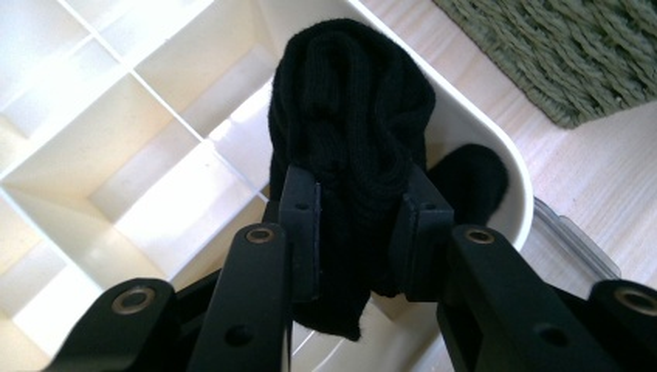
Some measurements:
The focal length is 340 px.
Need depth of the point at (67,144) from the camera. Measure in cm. 12.1 cm.
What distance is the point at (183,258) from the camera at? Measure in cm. 15.5 cm.
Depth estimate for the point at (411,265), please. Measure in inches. 3.1 in.
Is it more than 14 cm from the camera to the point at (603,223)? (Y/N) Y.
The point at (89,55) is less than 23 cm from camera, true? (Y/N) Y.
